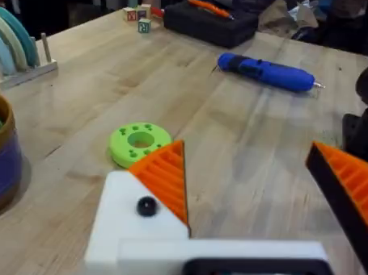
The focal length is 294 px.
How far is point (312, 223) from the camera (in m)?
0.355
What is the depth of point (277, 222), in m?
0.351
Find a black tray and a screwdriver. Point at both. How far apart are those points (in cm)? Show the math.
Black tray: pixel (209, 20), depth ~ 76.7 cm
Screwdriver: pixel (268, 72), depth ~ 61.7 cm
Difference in the image plane ~ 19.9 cm
Depth difference = 76.7 - 61.7 = 15.0 cm
Straight-line distance = sqrt(difference in the image plane**2 + depth difference**2) = sqrt(19.9**2 + 15.0**2) = 24.9 cm
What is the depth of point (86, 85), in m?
0.565
